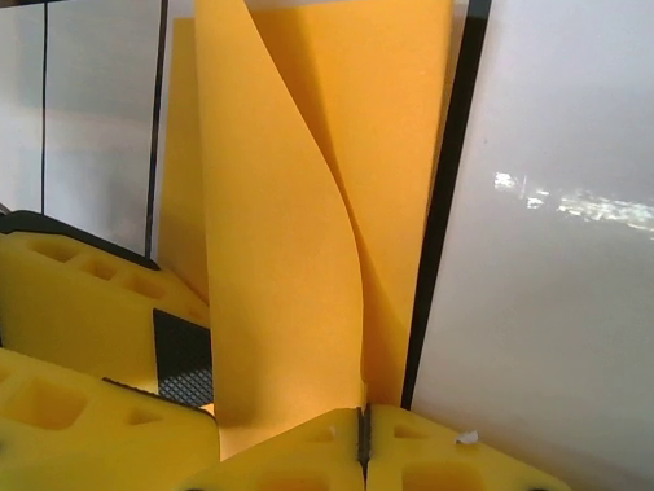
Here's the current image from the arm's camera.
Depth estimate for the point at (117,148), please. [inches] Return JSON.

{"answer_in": 6.7}

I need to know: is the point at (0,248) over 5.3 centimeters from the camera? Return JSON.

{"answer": true}

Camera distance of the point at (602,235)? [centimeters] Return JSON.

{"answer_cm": 6.5}

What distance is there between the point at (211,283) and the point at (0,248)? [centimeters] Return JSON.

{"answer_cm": 5.0}

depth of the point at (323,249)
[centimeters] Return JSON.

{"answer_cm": 9.5}

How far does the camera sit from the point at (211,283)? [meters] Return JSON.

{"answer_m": 0.113}

